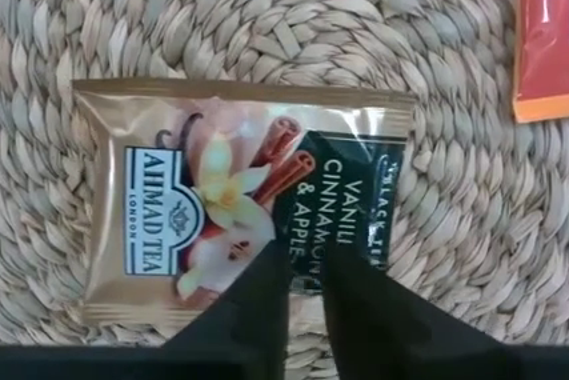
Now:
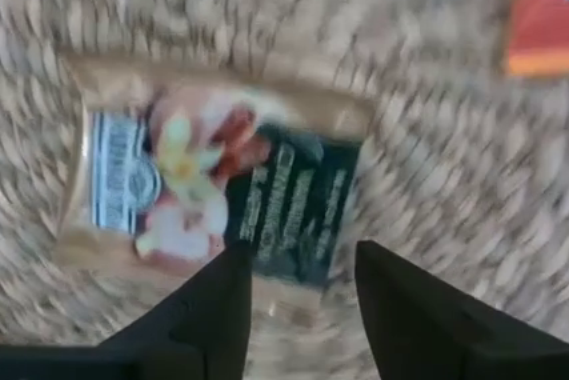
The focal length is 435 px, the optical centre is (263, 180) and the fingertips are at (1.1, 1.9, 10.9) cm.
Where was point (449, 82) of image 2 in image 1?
[456, 129]
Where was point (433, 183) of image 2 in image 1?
[445, 230]
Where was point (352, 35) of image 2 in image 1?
[359, 81]
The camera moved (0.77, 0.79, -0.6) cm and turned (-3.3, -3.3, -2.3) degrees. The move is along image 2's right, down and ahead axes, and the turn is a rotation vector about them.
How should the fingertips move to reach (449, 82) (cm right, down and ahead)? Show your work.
Match in image 1: (456, 129)
Lens distortion: small
With the camera's turn undone = (456, 129) rotated by (3.3, 3.3, 2.3) degrees = (491, 110)
Shift in x = 491 - 449 = 42 px
Pixels from centre = 491 - 263 = 228 px
Depth = (focal length * move right - pixels from centre * move ahead) / shift = (435 * 0.77 - 228 * (-0.6)) / 42 = (334.95 - (-136.8)) / 42 = 471.75 / 42 = 11.2 cm
Right of the camera = (x - centre x) * depth / focal length = (449 - 263) * 11.2 / 435 = 4.8 cm
Down from the camera = (y - centre y) * depth / focal length = (82 - 180) * 11.2 / 435 = -2.5 cm
Offset = (right, down, depth) - fingertips = (4.8, -2.5, 11.2) - (1.1, 1.9, 10.9) = (3.7, -4.4, 0.3) cm
Between the fingers? no
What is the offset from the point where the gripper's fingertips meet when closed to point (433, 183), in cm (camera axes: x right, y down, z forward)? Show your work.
Match in image 1: (445, 230)
Lens distortion: small
With the camera's turn undone = (445, 230) rotated by (3.3, 3.3, 2.3) degrees = (472, 214)
Shift in x = 472 - 433 = 39 px
Pixels from centre = 472 - 263 = 209 px
Depth = (focal length * move right - pixels from centre * move ahead) / shift = (435 * 0.77 - 209 * (-0.6)) / 39 = (334.95 - (-125.4)) / 39 = 460.35 / 39 = 11.8 cm
Right of the camera = (x - centre x) * depth / focal length = (433 - 263) * 11.8 / 435 = 4.6 cm
Down from the camera = (y - centre y) * depth / focal length = (183 - 180) * 11.8 / 435 = 0.1 cm
Offset = (right, down, depth) - fingertips = (4.6, 0.1, 11.8) - (1.1, 1.9, 10.9) = (3.5, -1.8, 0.9) cm
Between the fingers? maybe
